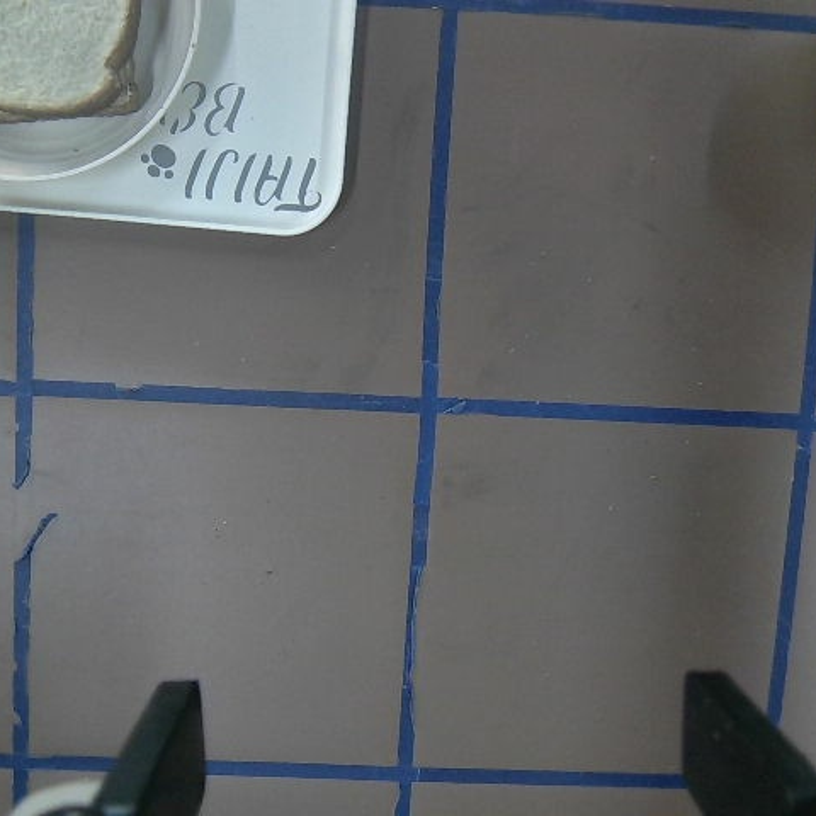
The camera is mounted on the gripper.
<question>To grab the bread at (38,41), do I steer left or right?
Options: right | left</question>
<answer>left</answer>
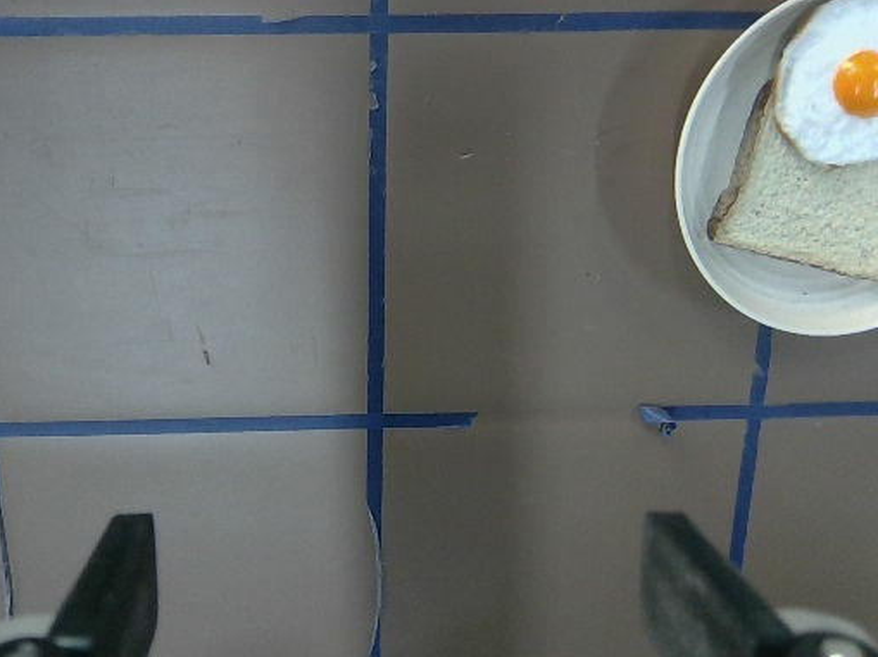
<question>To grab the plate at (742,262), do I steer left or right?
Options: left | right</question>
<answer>right</answer>
